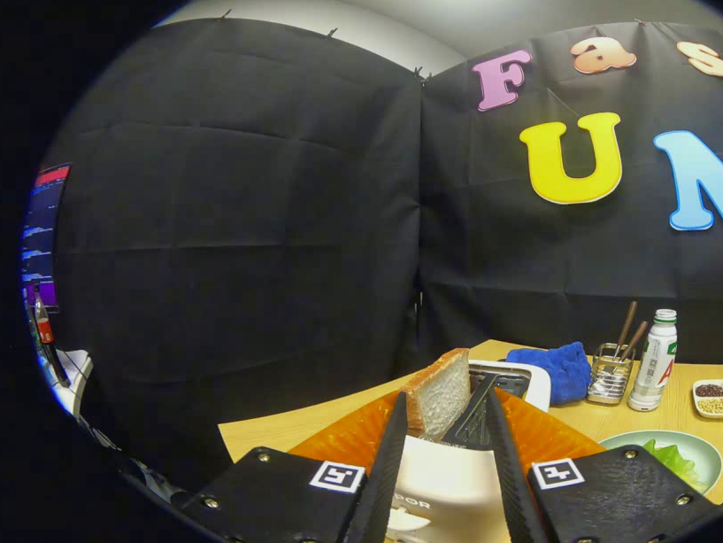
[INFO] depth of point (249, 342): 0.79 m
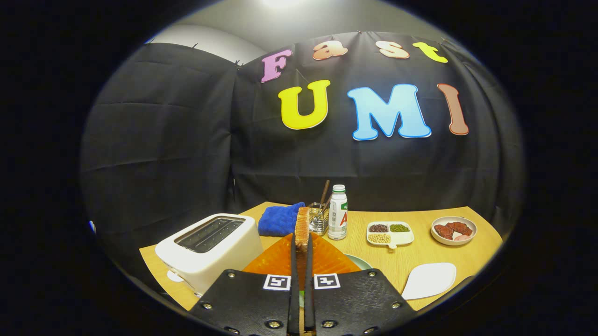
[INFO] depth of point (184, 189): 0.73 m
